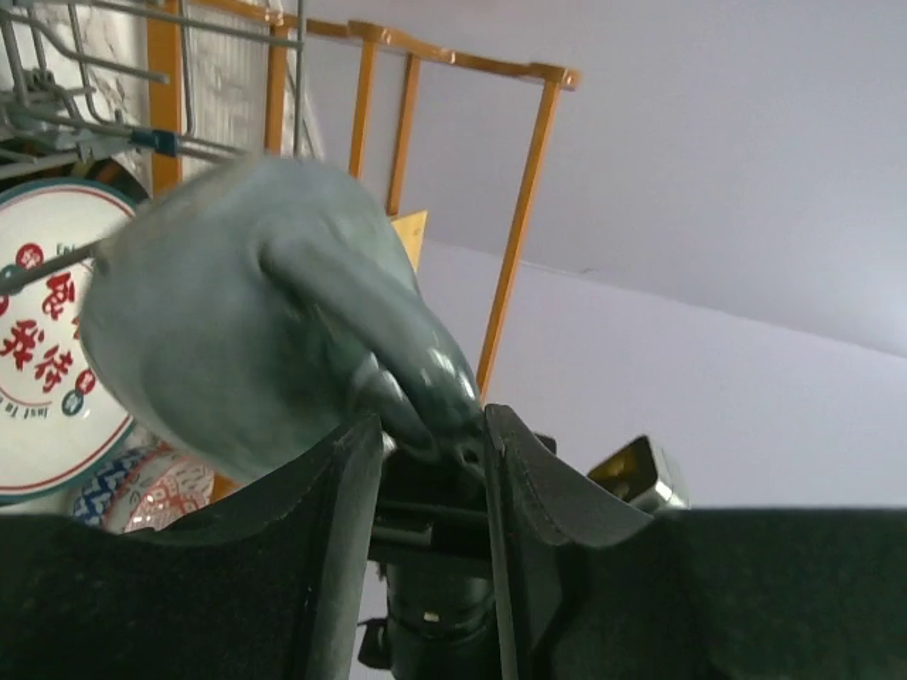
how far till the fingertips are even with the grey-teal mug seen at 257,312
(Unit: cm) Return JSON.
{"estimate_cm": 2.7}
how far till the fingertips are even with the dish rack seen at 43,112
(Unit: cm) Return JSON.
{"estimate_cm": 18.8}
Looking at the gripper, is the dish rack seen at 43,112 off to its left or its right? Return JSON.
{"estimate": "left"}
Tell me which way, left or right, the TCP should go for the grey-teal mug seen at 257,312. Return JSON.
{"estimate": "left"}
